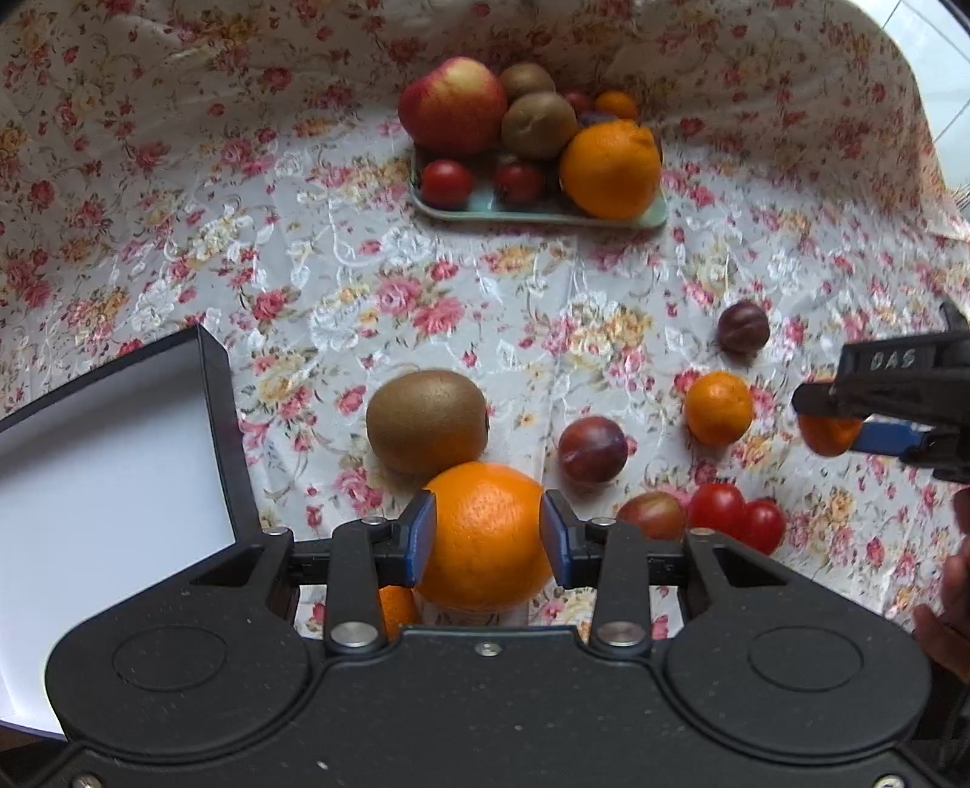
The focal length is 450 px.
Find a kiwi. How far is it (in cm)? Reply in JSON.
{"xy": [425, 419], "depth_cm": 19.5}
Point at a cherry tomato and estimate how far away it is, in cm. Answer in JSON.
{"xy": [446, 182], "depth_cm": 26.5}
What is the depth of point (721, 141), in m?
0.334
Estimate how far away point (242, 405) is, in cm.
23.0
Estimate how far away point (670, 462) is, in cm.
24.1
